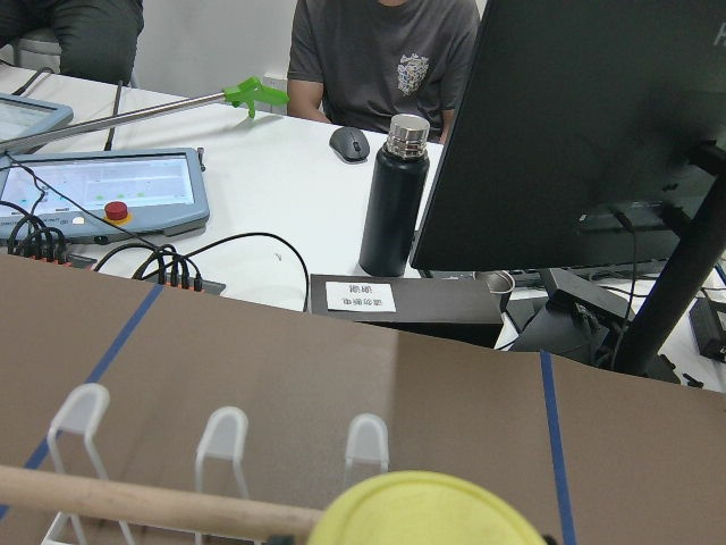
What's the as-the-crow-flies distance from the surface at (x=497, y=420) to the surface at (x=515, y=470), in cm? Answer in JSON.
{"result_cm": 4.8}
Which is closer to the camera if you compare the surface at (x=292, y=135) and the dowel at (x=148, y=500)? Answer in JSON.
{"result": "dowel at (x=148, y=500)"}
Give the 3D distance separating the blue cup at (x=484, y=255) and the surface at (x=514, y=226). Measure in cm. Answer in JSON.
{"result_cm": null}
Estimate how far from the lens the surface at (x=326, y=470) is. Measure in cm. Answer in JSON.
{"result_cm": 40.7}
